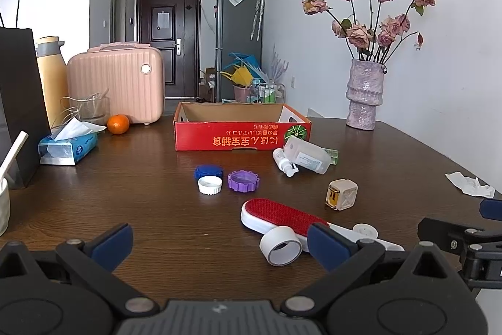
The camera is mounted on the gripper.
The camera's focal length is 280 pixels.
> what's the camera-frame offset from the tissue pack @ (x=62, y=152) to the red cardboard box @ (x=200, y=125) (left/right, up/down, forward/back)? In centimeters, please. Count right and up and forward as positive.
(+30.4, +6.0, +8.2)
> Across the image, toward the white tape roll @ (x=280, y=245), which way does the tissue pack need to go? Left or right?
right
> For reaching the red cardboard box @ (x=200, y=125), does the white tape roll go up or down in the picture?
up
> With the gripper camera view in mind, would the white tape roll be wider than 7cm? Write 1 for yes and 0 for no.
0
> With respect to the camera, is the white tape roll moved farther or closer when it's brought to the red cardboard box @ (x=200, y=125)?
farther
